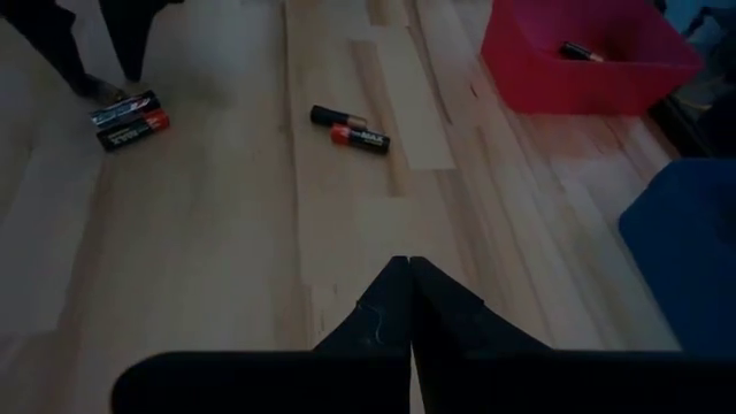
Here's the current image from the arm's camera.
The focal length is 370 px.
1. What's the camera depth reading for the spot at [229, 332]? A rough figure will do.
22 cm
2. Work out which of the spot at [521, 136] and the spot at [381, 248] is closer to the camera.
the spot at [381, 248]
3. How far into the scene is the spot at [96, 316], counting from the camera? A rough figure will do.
21 cm
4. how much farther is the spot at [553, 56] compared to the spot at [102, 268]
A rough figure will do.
21 cm
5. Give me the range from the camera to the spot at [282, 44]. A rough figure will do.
37 cm
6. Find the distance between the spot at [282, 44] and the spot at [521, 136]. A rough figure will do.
25 cm
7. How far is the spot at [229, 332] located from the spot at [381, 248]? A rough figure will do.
11 cm
